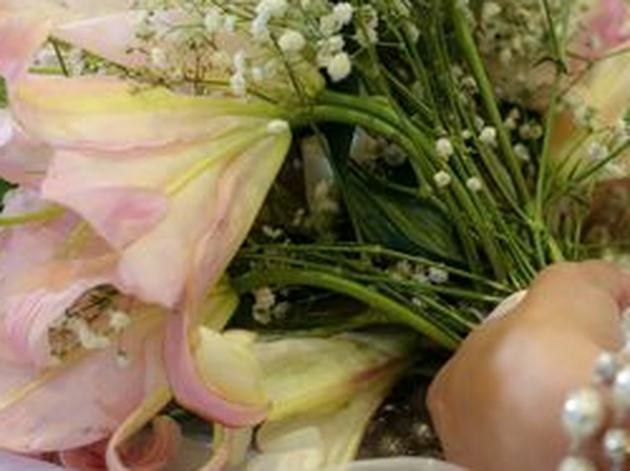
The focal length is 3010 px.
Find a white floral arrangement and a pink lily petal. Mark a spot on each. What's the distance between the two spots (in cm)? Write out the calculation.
White floral arrangement: at (301, 66), depth ≈ 91.6 cm
Pink lily petal: at (154, 175), depth ≈ 87.3 cm
Offset in the image plane ≈ 5.1 cm
Depth offset = 91.6 - 87.3 = 4.3 cm
Straight-line distance = √(offset in the image plane² + depth offset²) = √(5.1² + 4.3²) = 6.7 cm
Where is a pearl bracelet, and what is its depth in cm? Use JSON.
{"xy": [616, 447], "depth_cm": 82.4}
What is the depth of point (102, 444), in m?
0.922
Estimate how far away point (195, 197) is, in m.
0.880
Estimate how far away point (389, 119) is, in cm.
93.7
